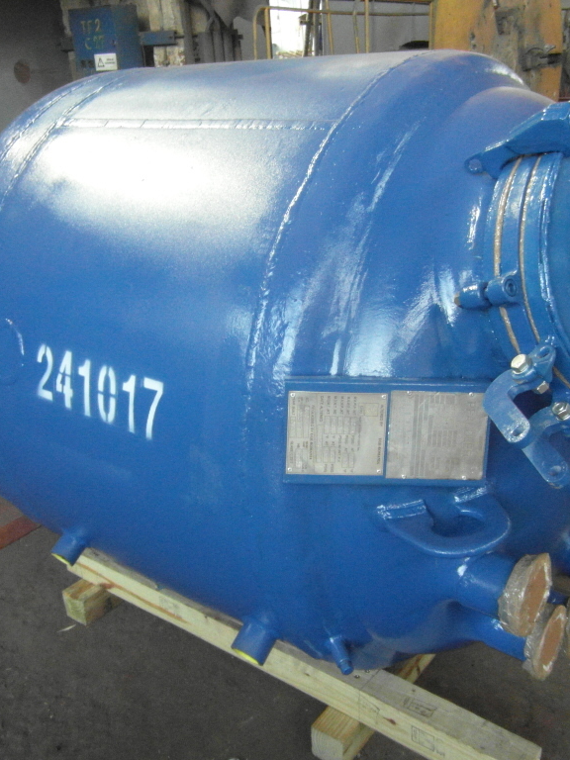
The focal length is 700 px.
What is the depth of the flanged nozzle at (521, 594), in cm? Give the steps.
Edges: (545, 552), (507, 631)
Actual size ~ 17.1 cm
Apparent size = sqrt((545 - 507)**2 + (631 - 552)**2) = 88 px
Distance = focal length * actual size / apparent size = 700 * 17.1 / 88 = 136.0 cm
